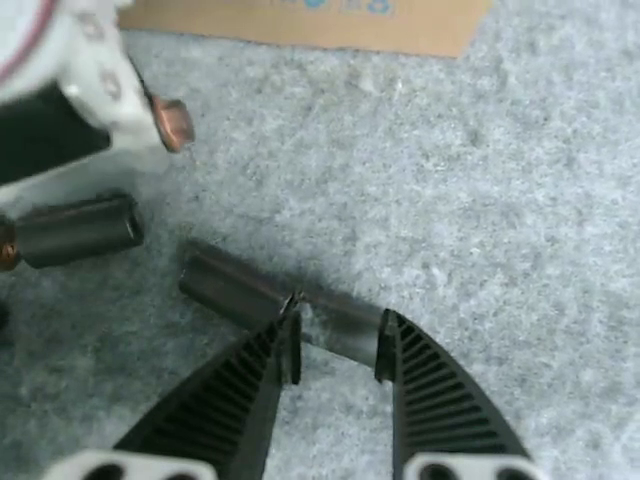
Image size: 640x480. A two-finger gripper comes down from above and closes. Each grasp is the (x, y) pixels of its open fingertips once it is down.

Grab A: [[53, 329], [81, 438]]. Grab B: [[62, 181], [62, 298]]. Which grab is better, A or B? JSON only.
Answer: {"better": "B", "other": "misses"}

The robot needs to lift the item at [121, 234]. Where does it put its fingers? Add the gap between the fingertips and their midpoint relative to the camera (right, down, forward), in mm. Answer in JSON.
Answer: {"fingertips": [[77, 177], [97, 293]], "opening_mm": 42, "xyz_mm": [-82, -2, 151]}

